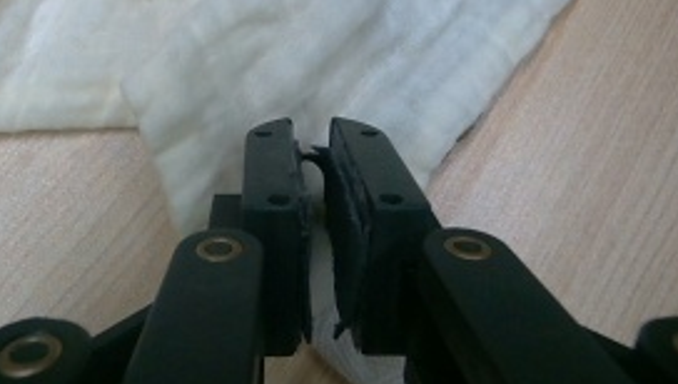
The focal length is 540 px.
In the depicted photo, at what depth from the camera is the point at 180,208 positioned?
0.335ft

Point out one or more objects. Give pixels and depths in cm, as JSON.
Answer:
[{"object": "cloth", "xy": [243, 13], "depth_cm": 10.0}]

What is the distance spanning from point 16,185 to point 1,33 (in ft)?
0.113

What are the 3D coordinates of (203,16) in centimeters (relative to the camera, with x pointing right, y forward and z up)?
(-2.6, 9.9, 3.3)

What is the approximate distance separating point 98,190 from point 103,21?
1.50 inches

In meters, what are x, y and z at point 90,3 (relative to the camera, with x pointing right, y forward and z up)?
(-0.055, 0.113, 0.042)

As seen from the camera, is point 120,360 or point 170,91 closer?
point 120,360

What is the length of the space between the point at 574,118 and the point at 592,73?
1.2 centimetres

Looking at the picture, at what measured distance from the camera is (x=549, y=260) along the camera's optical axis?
0.117 meters

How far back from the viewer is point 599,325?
0.382 ft

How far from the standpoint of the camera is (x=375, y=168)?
0.086m

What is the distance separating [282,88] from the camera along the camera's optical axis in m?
0.101

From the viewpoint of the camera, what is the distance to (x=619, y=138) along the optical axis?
0.411 ft

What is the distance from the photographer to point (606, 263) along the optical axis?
0.392ft

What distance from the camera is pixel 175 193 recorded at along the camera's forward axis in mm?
100

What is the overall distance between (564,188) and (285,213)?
0.071 m

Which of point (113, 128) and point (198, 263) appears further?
point (113, 128)

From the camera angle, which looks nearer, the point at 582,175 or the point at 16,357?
the point at 16,357
